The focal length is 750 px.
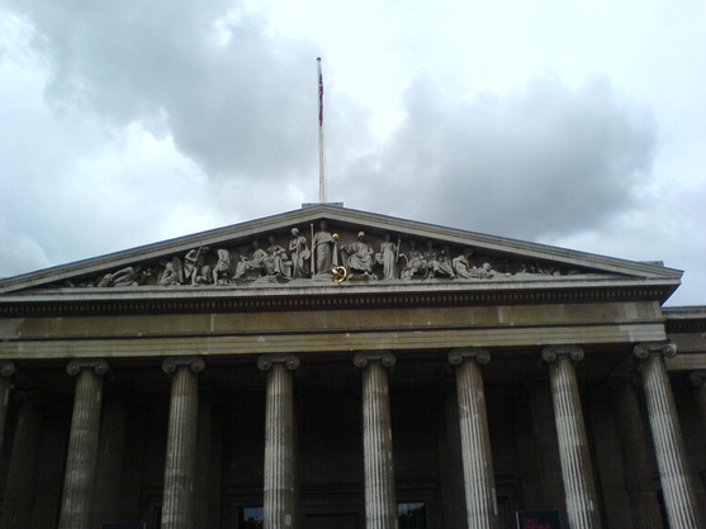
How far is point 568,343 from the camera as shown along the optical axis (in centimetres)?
2569

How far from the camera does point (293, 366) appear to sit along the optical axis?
25.3 metres

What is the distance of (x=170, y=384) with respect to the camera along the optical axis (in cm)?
2841

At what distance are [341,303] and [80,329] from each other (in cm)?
897

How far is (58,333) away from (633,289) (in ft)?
64.8

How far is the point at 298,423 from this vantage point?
30.8 metres

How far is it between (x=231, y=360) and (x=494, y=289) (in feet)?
30.8

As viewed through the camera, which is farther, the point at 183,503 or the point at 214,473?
the point at 214,473

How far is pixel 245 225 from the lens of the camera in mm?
26649

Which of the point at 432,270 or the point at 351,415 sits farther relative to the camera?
the point at 351,415

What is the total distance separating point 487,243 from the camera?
1041 inches

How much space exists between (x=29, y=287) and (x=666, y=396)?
21.7 meters

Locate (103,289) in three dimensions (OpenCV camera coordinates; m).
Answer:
(-8.53, 0.84, 25.69)

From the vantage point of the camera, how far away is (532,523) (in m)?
22.4

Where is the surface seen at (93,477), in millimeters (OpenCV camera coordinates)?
(-8336, 6852, 24183)

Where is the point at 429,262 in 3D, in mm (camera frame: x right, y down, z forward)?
(2655, -66, 26349)

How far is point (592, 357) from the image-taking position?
27.2 metres

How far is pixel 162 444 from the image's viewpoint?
99.4ft

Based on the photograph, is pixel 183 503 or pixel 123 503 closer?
pixel 183 503

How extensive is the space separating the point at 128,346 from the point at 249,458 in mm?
7761

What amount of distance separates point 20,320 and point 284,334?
29.7 feet
